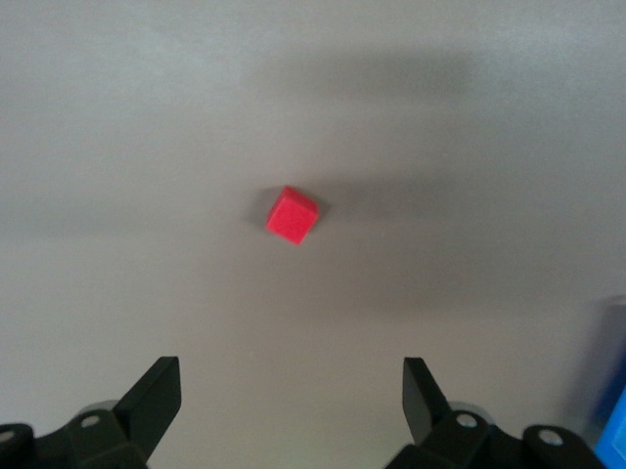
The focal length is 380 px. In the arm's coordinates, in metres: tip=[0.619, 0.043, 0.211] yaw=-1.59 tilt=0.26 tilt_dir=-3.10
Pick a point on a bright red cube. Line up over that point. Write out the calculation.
Bright red cube: pixel (291, 217)
Where the gripper would land: (300, 235)
Offset right in the image: about -0.007 m
Offset up in the image: about 0.017 m
Image right, in the arm's axes = (cos(yaw), sin(yaw)) = (cos(-1.59), sin(-1.59)) = (-0.019, -1.000)
Image up, in the arm's axes = (-sin(yaw), cos(yaw)) = (1.000, -0.019)
Move = offset right * image right + offset up * image up = -0.007 * (-0.019, -1.000) + 0.017 * (1.000, -0.019) = (0.017, 0.007) m
Goal = tip + move = (0.619, 0.043) + (0.017, 0.007) = (0.636, 0.050) m
Distance to move = sqrt(0.017^2 + 0.007^2) = 0.018 m
Lined up to begin with (within 0.02 m)? 0.018 < 0.02, so yes
